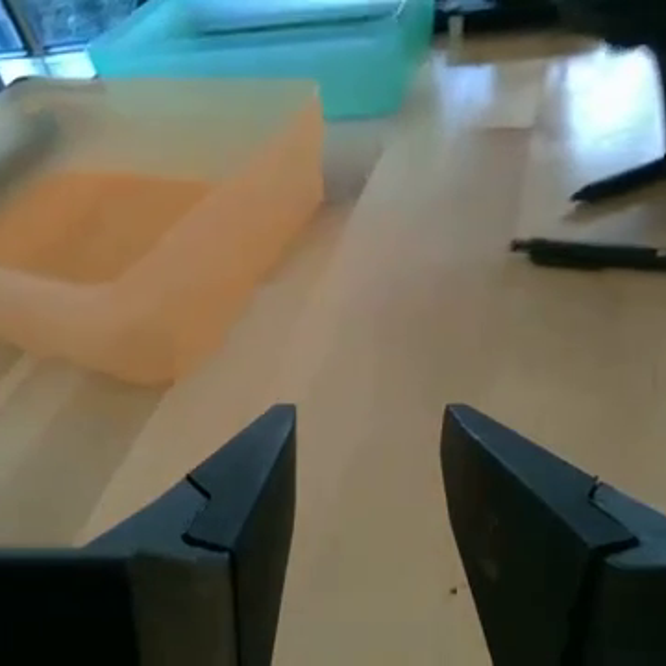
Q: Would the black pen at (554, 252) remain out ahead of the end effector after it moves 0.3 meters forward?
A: no
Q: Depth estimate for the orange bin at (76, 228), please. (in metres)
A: 0.400
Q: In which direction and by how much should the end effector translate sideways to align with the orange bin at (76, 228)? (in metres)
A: 0.171 left
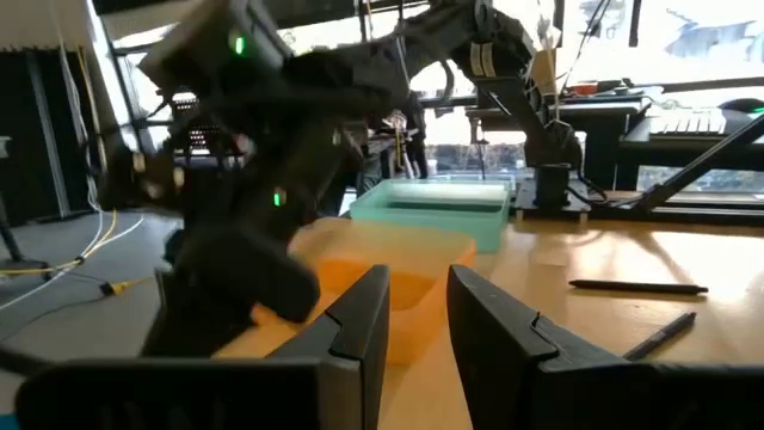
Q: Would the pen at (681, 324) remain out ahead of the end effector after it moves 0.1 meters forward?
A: yes
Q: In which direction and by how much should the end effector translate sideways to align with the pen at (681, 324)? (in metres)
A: 0.294 right
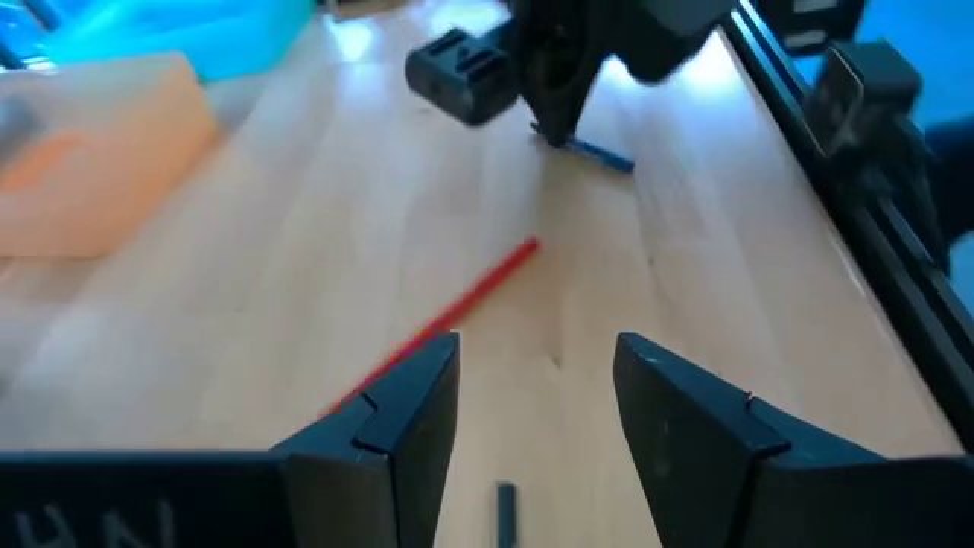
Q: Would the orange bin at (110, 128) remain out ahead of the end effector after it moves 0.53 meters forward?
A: no
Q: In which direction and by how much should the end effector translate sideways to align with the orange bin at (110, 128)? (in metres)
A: 0.291 left
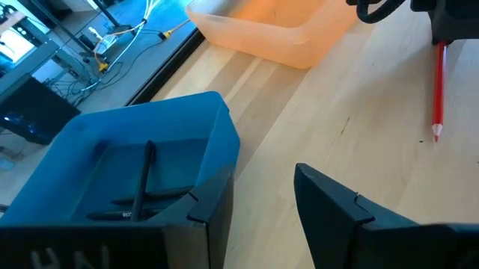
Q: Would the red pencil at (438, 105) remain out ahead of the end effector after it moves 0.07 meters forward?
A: yes
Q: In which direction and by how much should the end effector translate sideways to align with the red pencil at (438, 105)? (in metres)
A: 0.167 right
